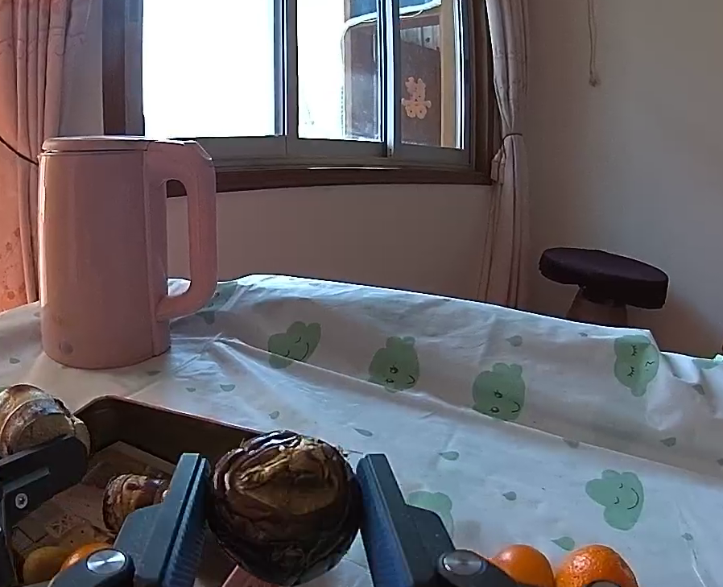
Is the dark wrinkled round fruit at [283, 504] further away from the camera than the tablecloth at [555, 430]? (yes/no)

no

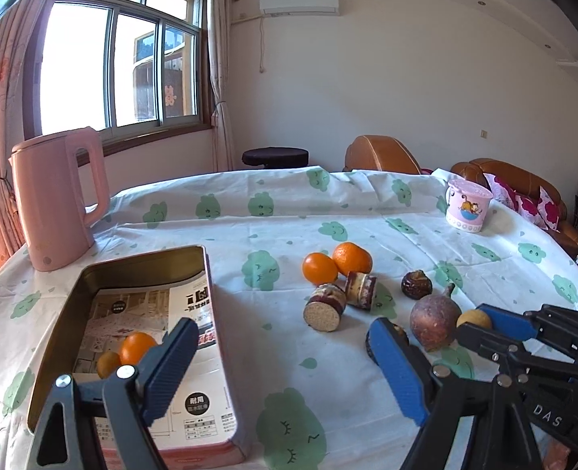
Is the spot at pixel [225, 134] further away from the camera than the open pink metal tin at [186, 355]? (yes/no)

yes

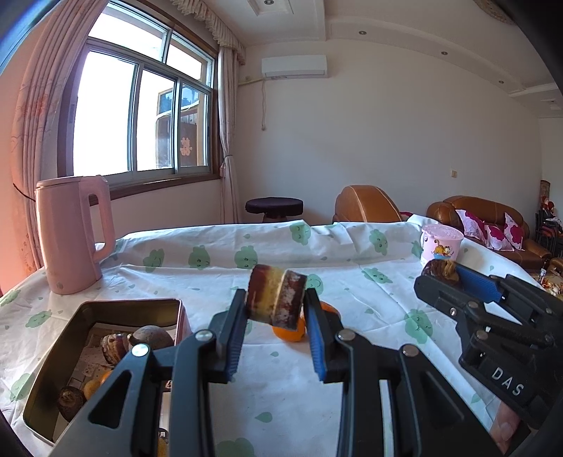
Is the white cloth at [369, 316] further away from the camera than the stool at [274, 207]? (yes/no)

no

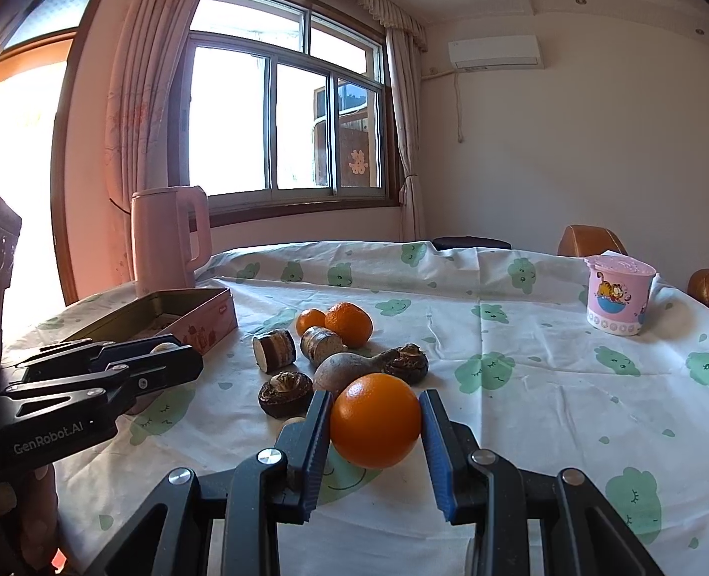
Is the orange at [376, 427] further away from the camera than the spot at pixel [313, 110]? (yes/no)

no

